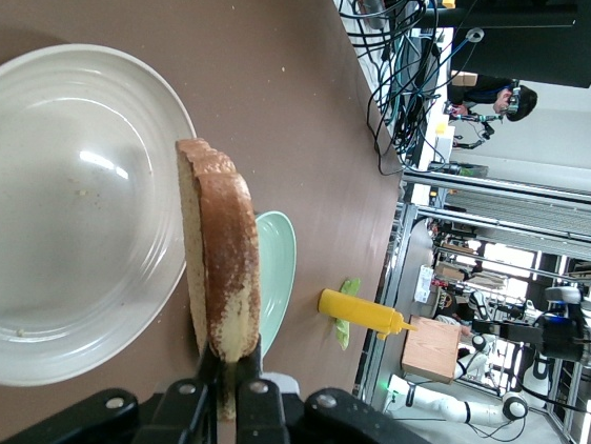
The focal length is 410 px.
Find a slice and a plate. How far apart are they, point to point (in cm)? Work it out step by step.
Slice: at (220, 261), depth ≈ 12.4 cm
Plate: at (44, 214), depth ≈ 23.1 cm
Difference in the image plane ≈ 11.1 cm
Depth difference = 23.1 - 12.4 = 10.7 cm
Distance = sqrt(difference in the image plane^2 + depth difference^2) = sqrt(11.1^2 + 10.7^2) = 15.4 cm
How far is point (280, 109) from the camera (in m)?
0.491
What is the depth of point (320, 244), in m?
0.728
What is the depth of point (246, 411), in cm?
10.4
